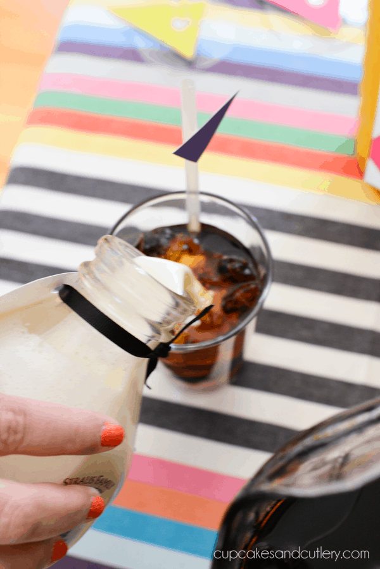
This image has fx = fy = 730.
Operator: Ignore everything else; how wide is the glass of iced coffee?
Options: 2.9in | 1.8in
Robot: 2.9in
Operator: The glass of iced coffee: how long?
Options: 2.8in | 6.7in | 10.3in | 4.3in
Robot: 4.3in
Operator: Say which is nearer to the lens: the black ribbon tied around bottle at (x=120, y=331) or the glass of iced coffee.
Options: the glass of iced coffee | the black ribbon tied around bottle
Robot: the black ribbon tied around bottle
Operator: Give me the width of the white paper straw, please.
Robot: 0.2in
